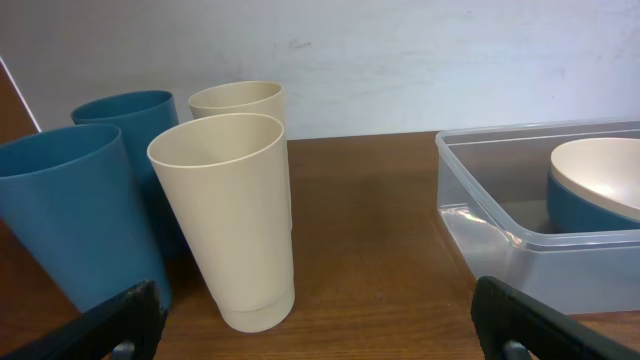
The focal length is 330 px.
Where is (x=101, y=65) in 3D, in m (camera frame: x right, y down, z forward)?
(-0.388, -0.205, 0.568)

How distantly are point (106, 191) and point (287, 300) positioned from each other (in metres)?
0.164

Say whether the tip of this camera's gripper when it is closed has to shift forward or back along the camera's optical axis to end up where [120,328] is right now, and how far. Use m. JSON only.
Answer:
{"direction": "back", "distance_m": 0.020}

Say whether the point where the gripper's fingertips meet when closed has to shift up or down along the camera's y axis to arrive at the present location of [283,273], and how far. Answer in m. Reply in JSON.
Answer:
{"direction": "down", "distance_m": 0.040}

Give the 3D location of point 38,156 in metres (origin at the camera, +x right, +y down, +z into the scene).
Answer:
(-0.223, -0.020, 0.253)

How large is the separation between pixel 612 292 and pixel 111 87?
2.440ft

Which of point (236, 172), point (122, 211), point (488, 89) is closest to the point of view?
point (236, 172)

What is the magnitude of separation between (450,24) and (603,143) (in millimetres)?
300

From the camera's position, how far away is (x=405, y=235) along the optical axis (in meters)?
0.370

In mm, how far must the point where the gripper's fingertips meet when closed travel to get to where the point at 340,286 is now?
230

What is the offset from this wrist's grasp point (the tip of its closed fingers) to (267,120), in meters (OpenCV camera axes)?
(-0.039, -0.079, 0.146)

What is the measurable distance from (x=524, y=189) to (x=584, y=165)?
65 millimetres

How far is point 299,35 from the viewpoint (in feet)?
1.783

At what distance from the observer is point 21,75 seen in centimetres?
57.8

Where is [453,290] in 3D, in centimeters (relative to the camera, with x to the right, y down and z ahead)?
(12.3, 10.1, 30.0)

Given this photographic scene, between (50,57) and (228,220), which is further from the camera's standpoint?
(50,57)

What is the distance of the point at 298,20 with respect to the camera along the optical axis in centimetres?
53.2

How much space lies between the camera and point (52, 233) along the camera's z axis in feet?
0.692

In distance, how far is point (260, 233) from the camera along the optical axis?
0.221 metres

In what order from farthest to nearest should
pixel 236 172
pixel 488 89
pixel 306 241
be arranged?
pixel 488 89 → pixel 306 241 → pixel 236 172

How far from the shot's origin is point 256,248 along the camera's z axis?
225mm

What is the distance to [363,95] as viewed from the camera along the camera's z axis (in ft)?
1.951

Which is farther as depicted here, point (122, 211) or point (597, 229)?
point (597, 229)

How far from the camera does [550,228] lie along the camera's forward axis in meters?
0.358

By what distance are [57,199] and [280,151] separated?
143 mm

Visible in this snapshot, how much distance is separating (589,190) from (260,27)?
0.498m

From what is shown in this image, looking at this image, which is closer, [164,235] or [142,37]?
[164,235]
